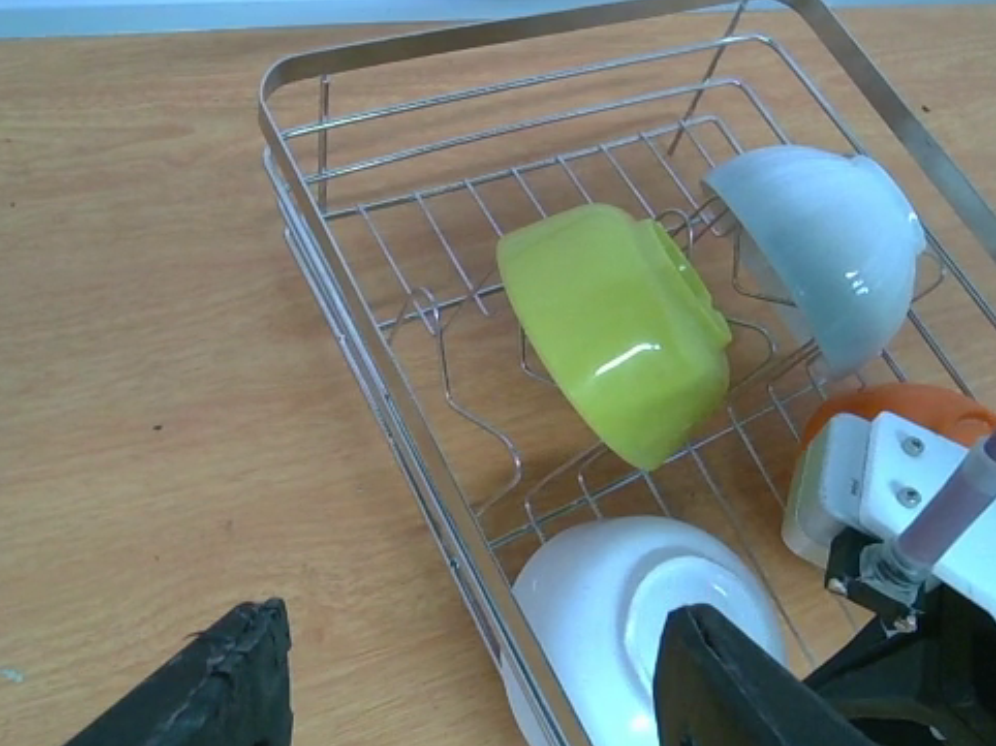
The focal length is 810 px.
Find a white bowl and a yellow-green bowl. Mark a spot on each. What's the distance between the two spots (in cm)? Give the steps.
White bowl: at (831, 222), depth ≈ 33.6 cm
Yellow-green bowl: at (614, 311), depth ≈ 28.6 cm
Difference in the image plane ≈ 10.8 cm
Depth difference = 33.6 - 28.6 = 5.0 cm
Total distance = √(difference in the image plane² + depth difference²) = √(10.8² + 5.0²) = 11.9 cm
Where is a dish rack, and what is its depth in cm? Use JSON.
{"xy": [408, 191], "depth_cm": 43.4}
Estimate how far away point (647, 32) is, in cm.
54.7
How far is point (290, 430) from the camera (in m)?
0.359
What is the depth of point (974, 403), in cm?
36.4
